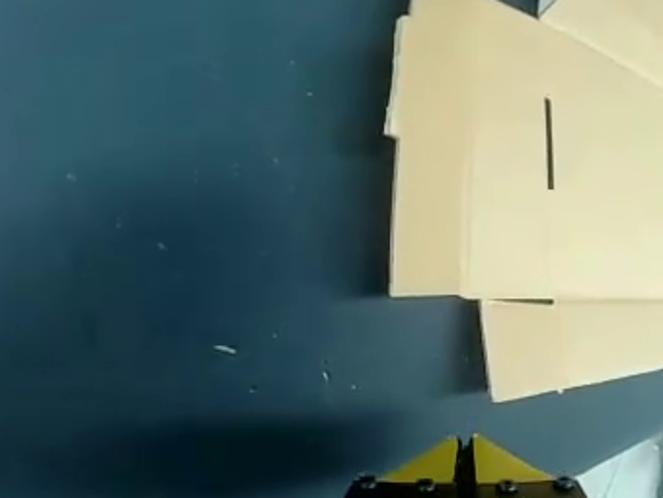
the spot at pixel 578,168 further than 40 cm from cam
Return a boolean. false
At what distance from the camera does the spot at pixel 178,143 appear in cm? Tell me briefly. About 12.5 cm from the camera.
In this picture, how far from the camera is the spot at pixel 117,301 in cm? Tell me briefly. Maybe 11.7 cm.
How far from the camera would you say the spot at pixel 137,373 is in cm? Answer in a sentence. Its depth is about 11.6 cm.
Estimate the true distance between the spot at pixel 178,143 and the spot at pixel 578,168. In cm, please. Tell me briefly. About 16.5 cm, straight-line.
distance camera the spot at pixel 416,370
In cm, please. Answer in a sentence. It's roughly 13.5 cm from the lens.
How distant is the spot at pixel 283,231 from the spot at pixel 137,373 in cm? Tell me briefly. roughly 6.5 cm
